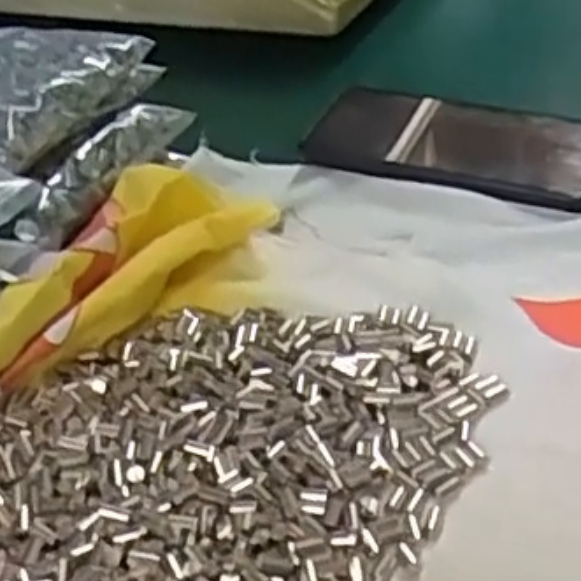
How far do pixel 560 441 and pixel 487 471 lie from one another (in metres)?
0.031

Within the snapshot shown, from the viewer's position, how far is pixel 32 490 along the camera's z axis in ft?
1.216

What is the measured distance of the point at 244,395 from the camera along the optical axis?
413mm

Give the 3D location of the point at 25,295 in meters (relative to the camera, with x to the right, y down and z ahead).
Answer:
(-0.112, 0.002, 0.425)

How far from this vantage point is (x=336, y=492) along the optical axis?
372 millimetres

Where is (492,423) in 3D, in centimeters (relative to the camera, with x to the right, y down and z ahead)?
(7.9, 5.2, 39.9)

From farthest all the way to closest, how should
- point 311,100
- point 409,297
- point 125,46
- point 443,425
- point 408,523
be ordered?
point 311,100, point 125,46, point 409,297, point 443,425, point 408,523

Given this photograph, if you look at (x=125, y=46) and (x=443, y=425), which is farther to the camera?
(x=125, y=46)

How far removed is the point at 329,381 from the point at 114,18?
442mm

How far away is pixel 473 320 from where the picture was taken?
1.456 feet

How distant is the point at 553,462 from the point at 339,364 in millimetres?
99

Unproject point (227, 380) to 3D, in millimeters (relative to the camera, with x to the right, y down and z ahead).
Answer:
(-26, 37, 424)

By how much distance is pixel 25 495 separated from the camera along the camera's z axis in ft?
1.213

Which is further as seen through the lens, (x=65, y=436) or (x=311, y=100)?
(x=311, y=100)

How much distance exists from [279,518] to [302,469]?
0.088 feet

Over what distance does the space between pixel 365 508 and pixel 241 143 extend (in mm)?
541

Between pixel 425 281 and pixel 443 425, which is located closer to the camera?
pixel 443 425

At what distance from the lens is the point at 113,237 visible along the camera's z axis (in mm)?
463

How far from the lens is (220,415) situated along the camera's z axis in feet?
1.321

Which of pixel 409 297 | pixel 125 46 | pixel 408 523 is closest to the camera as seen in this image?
pixel 408 523

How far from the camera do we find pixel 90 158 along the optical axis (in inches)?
19.84

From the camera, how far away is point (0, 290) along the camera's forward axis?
0.429m
